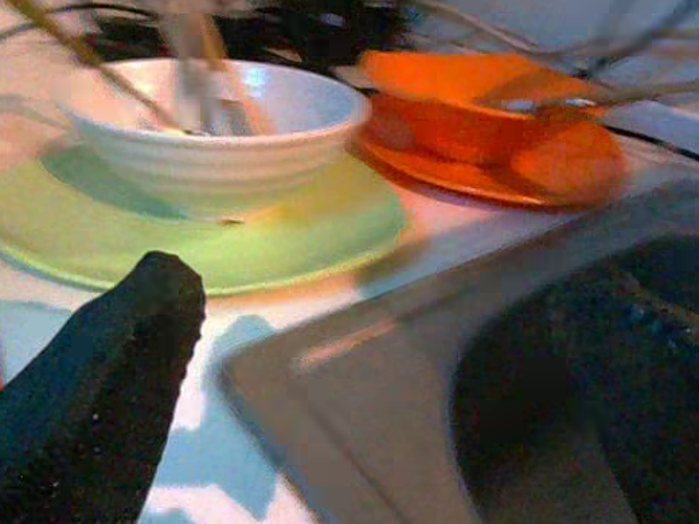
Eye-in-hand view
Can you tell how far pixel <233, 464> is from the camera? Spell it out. eighteen centimetres
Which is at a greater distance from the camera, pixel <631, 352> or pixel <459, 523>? pixel <459, 523>
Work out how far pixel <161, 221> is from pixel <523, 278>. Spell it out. twenty centimetres
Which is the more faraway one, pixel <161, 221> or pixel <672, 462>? pixel <161, 221>
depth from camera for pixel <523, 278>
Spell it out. twenty-nine centimetres
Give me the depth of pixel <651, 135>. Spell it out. forty-eight centimetres
